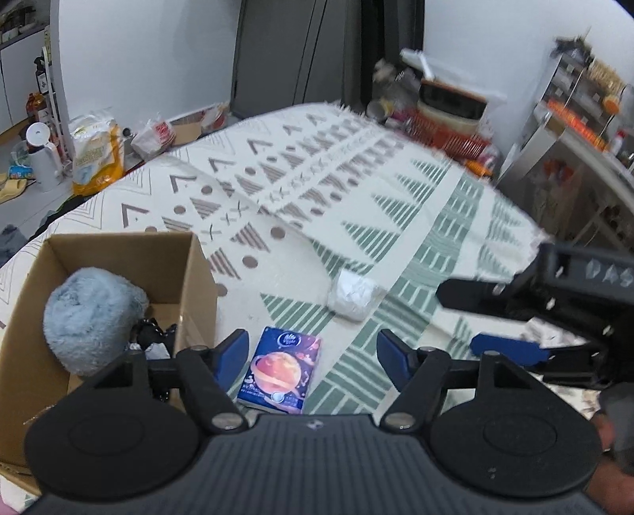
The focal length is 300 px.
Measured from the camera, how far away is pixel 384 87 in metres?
0.66

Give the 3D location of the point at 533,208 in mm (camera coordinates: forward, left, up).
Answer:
(719, -679, 176)

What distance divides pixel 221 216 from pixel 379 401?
0.26 m

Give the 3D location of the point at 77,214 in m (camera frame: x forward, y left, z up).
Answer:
(0.295, 0.315, 0.067)

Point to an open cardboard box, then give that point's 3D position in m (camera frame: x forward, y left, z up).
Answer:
[131,257], at (0.202, 0.145, 0.006)

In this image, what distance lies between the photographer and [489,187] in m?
0.52

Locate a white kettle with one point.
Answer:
(42, 159)

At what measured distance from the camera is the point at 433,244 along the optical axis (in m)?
0.37

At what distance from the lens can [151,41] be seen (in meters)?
0.81

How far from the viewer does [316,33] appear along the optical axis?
36.96 inches

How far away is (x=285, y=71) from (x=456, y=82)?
854 millimetres

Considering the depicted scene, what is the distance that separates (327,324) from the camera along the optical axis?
0.895 feet

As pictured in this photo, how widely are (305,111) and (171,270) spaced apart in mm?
479

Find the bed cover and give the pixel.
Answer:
(357,206)

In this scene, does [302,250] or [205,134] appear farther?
[205,134]

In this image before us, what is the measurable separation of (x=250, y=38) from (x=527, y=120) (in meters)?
1.27

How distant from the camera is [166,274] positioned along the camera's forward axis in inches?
8.67

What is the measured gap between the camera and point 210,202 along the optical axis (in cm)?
34.4

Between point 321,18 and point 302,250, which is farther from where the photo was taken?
point 321,18

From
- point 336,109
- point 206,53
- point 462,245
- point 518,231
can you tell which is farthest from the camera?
point 206,53
